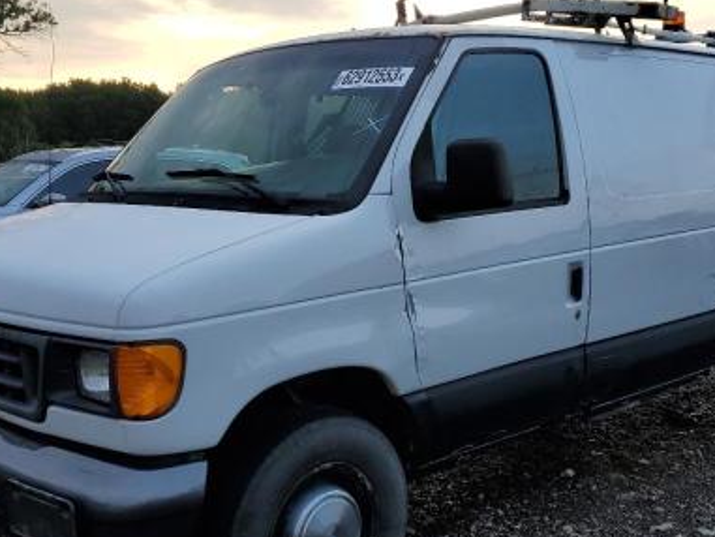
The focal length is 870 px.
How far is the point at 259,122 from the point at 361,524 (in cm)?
161

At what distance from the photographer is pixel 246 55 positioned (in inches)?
157

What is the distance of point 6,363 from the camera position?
2.78 metres

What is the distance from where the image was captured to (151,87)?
56.7 m

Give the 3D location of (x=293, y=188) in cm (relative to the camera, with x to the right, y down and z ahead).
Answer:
(-22, -28, 306)

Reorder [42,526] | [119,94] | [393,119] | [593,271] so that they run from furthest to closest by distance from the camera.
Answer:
[119,94], [593,271], [393,119], [42,526]

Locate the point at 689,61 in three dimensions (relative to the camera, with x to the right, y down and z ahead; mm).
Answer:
(1692, -1053, 4496)

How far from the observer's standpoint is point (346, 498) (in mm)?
2936

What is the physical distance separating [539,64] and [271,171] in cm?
127

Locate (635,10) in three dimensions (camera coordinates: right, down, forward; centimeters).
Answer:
(129, -119, 412)

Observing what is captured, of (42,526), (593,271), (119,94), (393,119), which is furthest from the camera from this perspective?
(119,94)

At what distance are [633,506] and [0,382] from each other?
294 centimetres

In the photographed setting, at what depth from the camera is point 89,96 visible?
50801 millimetres

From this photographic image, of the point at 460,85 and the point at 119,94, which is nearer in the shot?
the point at 460,85

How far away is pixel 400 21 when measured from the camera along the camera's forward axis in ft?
15.3

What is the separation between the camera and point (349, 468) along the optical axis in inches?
116

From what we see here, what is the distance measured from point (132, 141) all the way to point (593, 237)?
210 centimetres

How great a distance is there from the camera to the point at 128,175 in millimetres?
3673

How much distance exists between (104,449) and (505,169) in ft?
5.17

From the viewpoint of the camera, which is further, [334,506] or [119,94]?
[119,94]

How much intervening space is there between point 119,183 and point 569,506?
257 cm

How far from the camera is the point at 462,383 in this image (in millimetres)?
3257

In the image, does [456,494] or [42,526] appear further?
[456,494]
